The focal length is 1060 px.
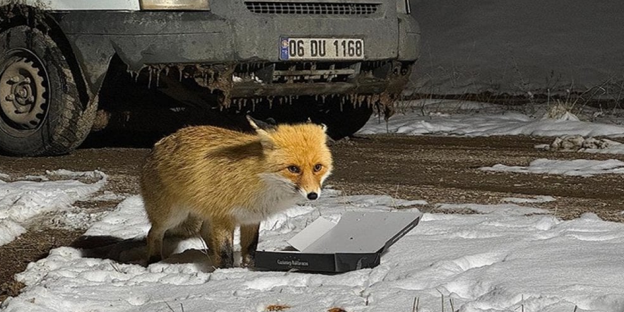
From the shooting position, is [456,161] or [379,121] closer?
[456,161]

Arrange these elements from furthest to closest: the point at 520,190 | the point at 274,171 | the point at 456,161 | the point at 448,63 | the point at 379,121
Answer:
the point at 448,63 → the point at 379,121 → the point at 456,161 → the point at 520,190 → the point at 274,171

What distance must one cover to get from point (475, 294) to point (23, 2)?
505 cm

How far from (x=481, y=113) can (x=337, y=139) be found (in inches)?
113

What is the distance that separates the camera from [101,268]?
16.1 feet

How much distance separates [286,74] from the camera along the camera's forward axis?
817 centimetres

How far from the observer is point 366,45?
8.42 meters

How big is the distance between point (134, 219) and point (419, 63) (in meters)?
12.4

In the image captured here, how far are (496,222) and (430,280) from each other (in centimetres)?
127

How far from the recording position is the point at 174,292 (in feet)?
14.7

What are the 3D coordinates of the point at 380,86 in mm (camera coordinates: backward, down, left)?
(-8848, -576, -571)

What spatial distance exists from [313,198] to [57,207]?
2.32 m

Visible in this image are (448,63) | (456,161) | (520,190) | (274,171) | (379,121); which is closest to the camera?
(274,171)

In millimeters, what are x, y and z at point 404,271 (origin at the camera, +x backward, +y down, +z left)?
(-4567, 496, -396)

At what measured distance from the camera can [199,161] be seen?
4981 millimetres

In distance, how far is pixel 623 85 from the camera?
1463cm

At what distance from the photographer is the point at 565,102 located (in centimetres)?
1129

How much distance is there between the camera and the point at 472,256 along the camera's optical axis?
4.75 m

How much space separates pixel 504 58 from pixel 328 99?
8334mm

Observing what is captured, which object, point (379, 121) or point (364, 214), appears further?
point (379, 121)

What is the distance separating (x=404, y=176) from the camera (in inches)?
299

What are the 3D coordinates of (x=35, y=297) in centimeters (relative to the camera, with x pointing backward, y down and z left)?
(-436, 58, 114)

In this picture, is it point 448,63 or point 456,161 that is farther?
point 448,63
